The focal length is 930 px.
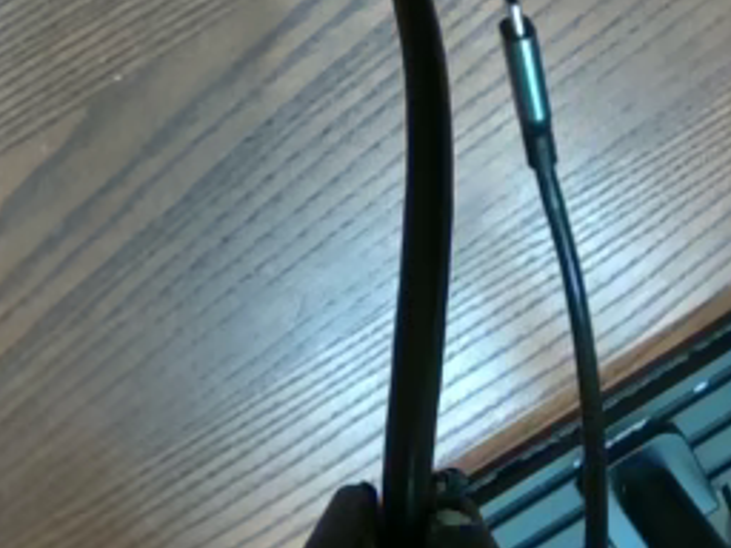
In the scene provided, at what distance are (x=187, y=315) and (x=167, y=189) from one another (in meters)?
0.05

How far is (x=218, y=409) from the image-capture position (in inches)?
13.78

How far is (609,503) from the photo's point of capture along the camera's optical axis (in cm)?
37.3

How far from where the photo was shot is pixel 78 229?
311mm

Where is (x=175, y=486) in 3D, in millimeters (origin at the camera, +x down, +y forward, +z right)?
(80, 360, -71)

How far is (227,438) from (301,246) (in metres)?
0.08

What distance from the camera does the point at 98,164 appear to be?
30.3 centimetres

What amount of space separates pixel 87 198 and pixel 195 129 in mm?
42

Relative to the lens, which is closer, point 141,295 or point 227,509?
point 141,295

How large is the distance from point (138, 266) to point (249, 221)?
40mm

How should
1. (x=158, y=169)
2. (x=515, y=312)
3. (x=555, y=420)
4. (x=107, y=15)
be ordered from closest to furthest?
(x=107, y=15) → (x=158, y=169) → (x=515, y=312) → (x=555, y=420)

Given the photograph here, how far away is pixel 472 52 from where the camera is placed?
1.013ft

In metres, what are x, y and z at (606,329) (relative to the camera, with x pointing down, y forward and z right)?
(0.022, 0.365, 0.096)

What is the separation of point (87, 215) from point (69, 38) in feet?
0.19

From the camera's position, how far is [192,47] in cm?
29.2

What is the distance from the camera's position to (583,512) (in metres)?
0.38

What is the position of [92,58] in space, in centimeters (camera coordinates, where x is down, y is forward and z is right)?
(-6.7, 28.8, -8.4)

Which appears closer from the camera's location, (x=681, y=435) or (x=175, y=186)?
(x=175, y=186)

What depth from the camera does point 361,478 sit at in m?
0.37

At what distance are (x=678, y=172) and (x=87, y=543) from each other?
0.865 feet

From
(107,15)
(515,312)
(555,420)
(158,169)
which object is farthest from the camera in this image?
(555,420)

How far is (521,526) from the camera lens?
1.240ft
